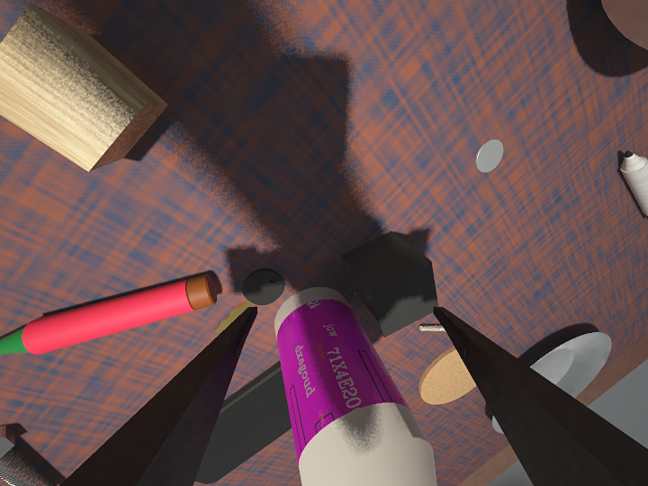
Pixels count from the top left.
how far should the hand go to the side and up or down to be in front of the marker near column 111, row 317
Measure in inches.
Answer:
4.9 inches left, 0.3 inches down
How far to go forward till I'm level with the phone (inches)?
Answer:
~1.9 inches
I want to know how far the coin near column 489, row 156 is from the camera. Measure in inches.
Answer:
~7.2 inches
